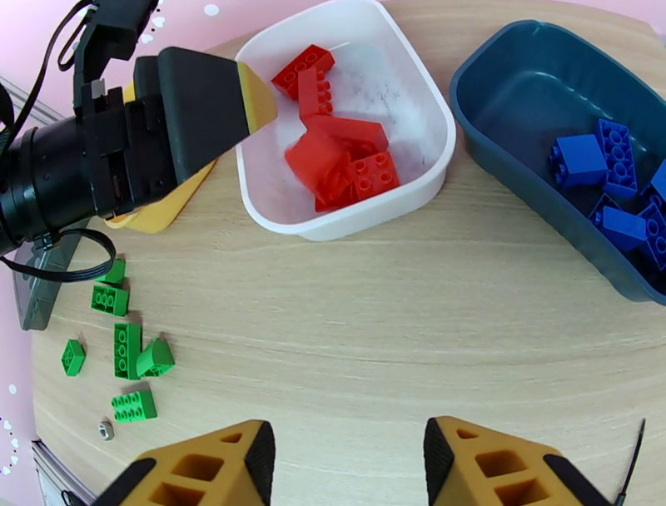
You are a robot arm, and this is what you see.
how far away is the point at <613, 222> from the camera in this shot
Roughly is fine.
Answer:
7in.
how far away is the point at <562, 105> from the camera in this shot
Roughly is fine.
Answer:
10in.
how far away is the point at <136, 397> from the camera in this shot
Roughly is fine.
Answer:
12in.
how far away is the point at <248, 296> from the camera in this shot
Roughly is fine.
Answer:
12in.
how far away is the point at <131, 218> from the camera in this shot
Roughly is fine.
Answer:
12in.
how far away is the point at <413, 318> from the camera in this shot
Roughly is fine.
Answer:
10in.
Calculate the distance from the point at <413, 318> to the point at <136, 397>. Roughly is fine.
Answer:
12in.
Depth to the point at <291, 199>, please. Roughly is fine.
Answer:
12in.
